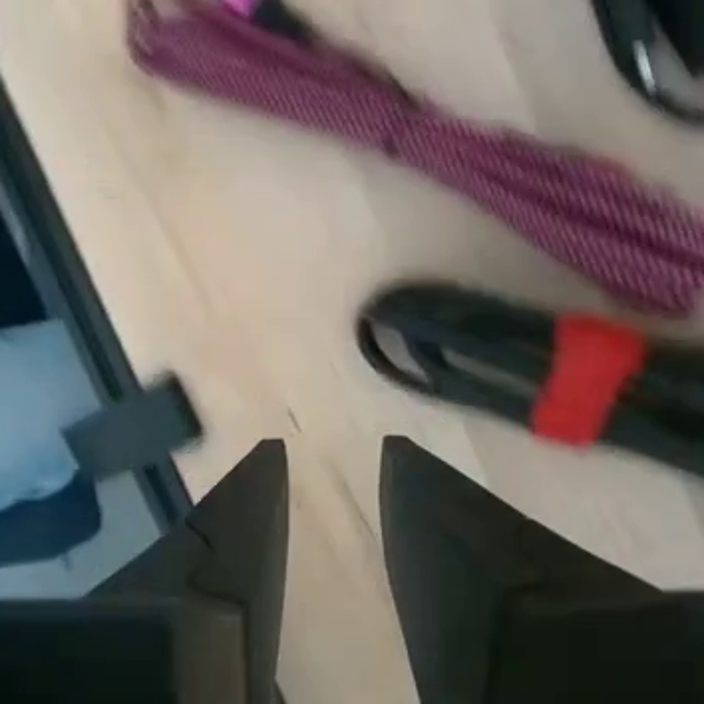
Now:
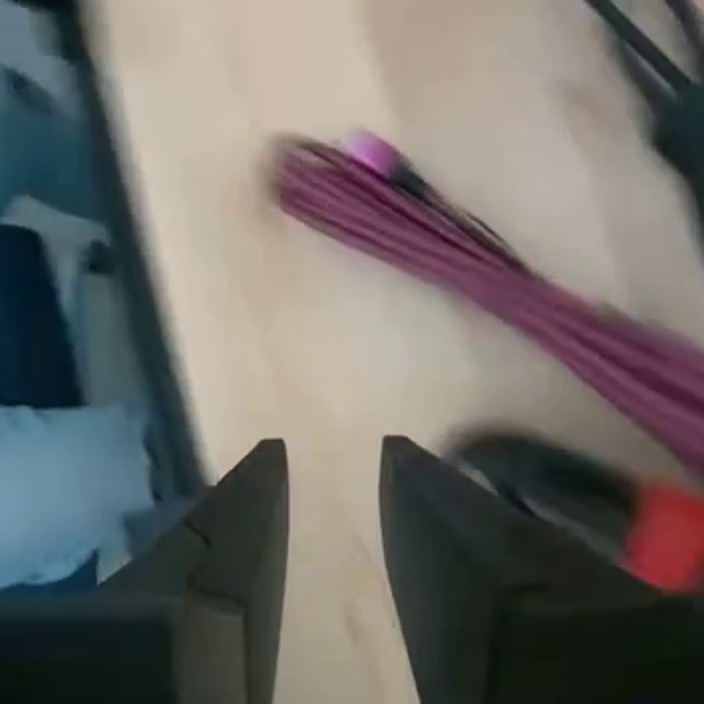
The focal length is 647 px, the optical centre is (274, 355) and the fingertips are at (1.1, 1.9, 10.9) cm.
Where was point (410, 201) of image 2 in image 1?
[283, 43]
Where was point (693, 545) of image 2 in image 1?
[611, 373]
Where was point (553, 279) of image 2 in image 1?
[447, 106]
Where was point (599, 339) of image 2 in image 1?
[503, 168]
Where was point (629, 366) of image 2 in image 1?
[534, 195]
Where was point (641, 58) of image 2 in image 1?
out of view
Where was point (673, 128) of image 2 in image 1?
out of view
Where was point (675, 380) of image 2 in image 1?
[584, 203]
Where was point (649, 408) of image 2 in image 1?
[560, 237]
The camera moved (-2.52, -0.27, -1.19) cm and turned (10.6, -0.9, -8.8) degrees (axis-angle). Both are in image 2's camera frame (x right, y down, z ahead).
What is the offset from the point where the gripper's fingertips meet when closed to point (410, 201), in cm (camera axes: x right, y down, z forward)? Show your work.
In image 1: (283, 43)
Lens distortion: small
Without the rotation = (283, 43) rotated by (-10.6, 0.9, 8.8) degrees = (328, 185)
Parallax in x = 328 - 410 = -82 px
Pixels from centre = 328 - 274 = 54 px
Depth = (focal length * move right - pixels from centre * move ahead) / parallax = (647 * (-2.52) - 54 * (-1.19)) / (-82) = (-1630.44 - (-64.26)) / (-82) = -1566.18 / (-82) = 19.1 cm
Right of the camera = (x - centre x) * depth / focal length = (410 - 274) * 19.1 / 647 = 4.0 cm
Down from the camera = (y - centre y) * depth / focal length = (201 - 355) * 19.1 / 647 = -4.5 cm
From the fingertips = (right, down, depth) - fingertips = (4.0, -4.5, 19.1) - (1.1, 1.9, 10.9) = (2.9, -6.4, 8.2) cm
Would closing now pinch that exact spot? no
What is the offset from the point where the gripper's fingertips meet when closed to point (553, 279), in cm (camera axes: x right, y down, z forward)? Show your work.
In image 1: (447, 106)
Lens distortion: small
Without the rotation = (447, 106) rotated by (-10.6, 0.9, 8.8) degrees = (475, 263)
Parallax in x = 475 - 553 = -78 px
Pixels from centre = 475 - 274 = 201 px
Depth = (focal length * move right - pixels from centre * move ahead) / parallax = (647 * (-2.52) - 201 * (-1.19)) / (-78) = (-1630.44 - (-239.19)) / (-78) = -1391.25 / (-78) = 17.8 cm
Right of the camera = (x - centre x) * depth / focal length = (553 - 274) * 17.8 / 647 = 7.7 cm
Down from the camera = (y - centre y) * depth / focal length = (279 - 355) * 17.8 / 647 = -2.1 cm
From the fingertips = (right, down, depth) - fingertips = (7.7, -2.1, 17.8) - (1.1, 1.9, 10.9) = (6.6, -4.0, 6.9) cm
Would closing now pinch that exact spot? no
